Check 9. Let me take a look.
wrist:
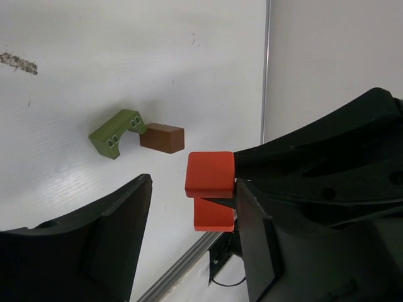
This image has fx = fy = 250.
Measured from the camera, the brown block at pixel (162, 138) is 32.4cm away.
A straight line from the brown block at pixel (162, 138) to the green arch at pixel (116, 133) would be 6.1cm long.
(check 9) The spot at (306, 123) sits 71.9cm from the camera.
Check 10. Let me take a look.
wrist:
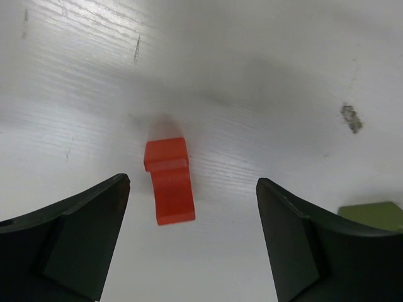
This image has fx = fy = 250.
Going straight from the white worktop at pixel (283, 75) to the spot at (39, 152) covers 18.7cm.
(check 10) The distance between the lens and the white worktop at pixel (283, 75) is 17.8cm.
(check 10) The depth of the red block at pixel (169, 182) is 19.5cm.
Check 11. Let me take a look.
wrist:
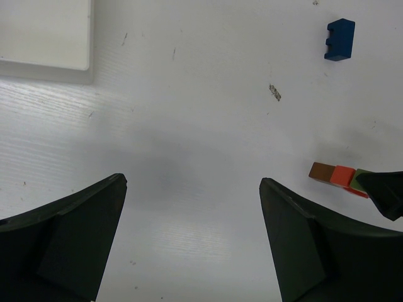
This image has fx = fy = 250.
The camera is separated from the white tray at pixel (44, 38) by 27.4cm.
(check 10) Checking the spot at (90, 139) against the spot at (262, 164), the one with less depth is the spot at (90, 139).
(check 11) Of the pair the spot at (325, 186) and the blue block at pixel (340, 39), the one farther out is the spot at (325, 186).
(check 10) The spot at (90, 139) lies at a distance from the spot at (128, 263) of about 13.8cm.
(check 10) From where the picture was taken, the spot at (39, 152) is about 18.0cm away.
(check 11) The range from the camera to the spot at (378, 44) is 47.6cm.
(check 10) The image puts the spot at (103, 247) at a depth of 11.4cm.
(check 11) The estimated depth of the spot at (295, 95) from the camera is 41.7cm.
